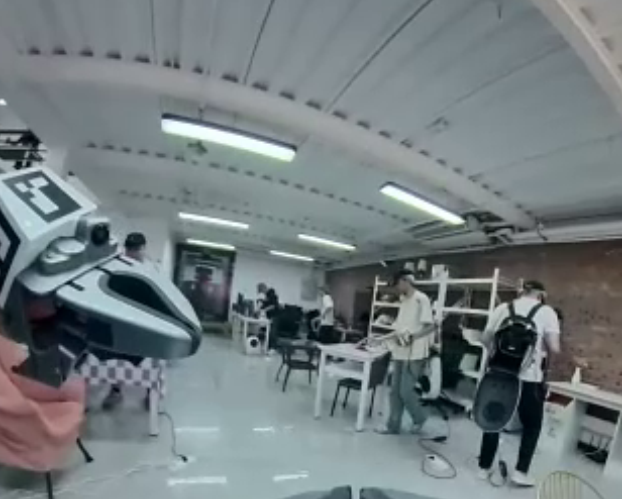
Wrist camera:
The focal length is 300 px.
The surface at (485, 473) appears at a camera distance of 1.84 metres.
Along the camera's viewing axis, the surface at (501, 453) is 2.21 metres out.
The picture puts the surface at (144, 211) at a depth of 6.15 metres.
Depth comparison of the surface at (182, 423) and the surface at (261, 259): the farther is the surface at (261, 259).
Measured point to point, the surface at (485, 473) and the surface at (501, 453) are 0.58 metres apart.
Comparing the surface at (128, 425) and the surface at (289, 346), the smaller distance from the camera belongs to the surface at (128, 425).
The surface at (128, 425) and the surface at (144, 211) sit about 4.84 metres from each other.
